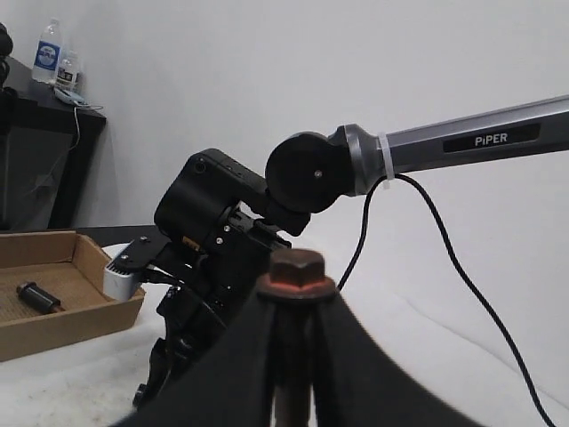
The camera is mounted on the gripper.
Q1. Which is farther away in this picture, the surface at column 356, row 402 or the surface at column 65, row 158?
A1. The surface at column 65, row 158, by depth.

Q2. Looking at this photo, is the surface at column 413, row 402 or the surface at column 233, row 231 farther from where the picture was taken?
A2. The surface at column 233, row 231 sits farther back.

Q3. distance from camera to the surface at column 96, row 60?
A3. I'd estimate 145.1 cm.

